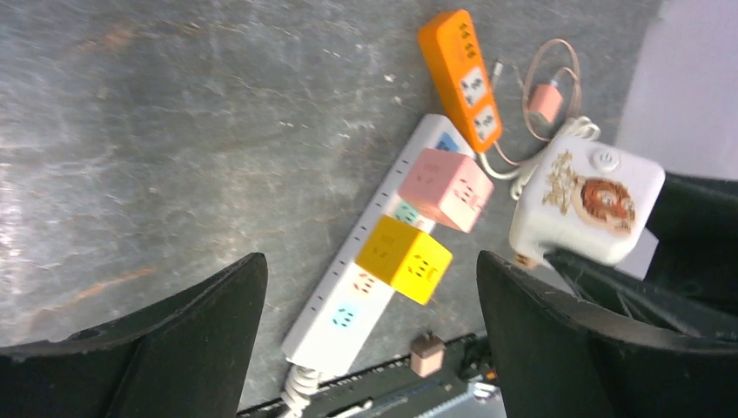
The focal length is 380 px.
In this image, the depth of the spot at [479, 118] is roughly 436 mm.
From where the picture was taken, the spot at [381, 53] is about 369 mm away.
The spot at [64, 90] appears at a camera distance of 237 mm.
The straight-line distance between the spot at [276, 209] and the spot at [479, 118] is 253 mm.
